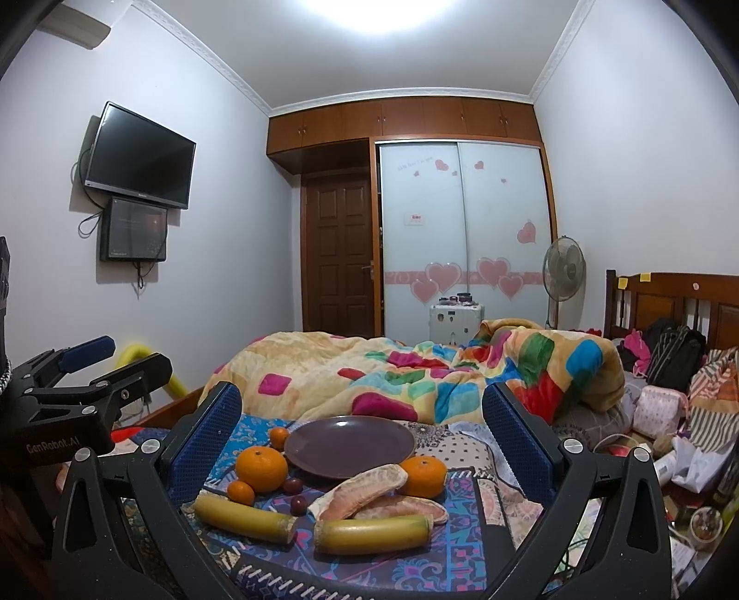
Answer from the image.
From the lens, pixel <244, 434> is about 421 millimetres away.
Along the camera's viewing axis, pixel <472, 107> is 1921 millimetres out.
Pixel <280, 380> is at a depth of 790 millimetres.
Between pixel <140, 202> and pixel <284, 84>, the greater distance from the camera belongs to pixel <284, 84>.
